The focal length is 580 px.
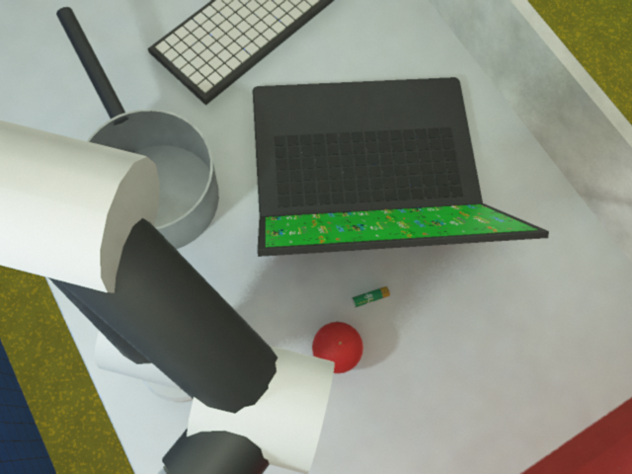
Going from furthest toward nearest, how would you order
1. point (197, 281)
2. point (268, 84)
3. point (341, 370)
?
point (268, 84) → point (341, 370) → point (197, 281)

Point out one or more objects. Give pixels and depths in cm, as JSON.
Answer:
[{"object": "laptop", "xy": [370, 169], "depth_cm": 83.1}, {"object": "battery", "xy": [370, 296], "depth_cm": 76.9}]

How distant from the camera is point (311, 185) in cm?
81.8

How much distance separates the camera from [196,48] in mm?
877

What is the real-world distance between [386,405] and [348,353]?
9.8cm

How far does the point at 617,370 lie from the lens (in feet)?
2.521

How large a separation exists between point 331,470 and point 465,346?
0.237 metres

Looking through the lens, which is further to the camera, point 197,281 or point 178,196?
point 178,196

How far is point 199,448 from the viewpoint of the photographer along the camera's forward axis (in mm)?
364

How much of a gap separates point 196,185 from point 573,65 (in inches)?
20.84

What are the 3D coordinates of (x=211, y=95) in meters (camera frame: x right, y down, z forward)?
(-0.155, -0.211, 0.857)

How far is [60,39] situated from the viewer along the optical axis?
0.890m

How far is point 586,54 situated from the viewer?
5.900ft

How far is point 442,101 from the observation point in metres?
0.875

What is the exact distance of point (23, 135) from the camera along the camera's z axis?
295 millimetres

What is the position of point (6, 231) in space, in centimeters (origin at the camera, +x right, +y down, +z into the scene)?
(-15.1, -0.3, 28.1)

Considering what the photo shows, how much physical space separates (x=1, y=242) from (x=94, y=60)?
544mm

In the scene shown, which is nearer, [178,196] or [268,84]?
[178,196]
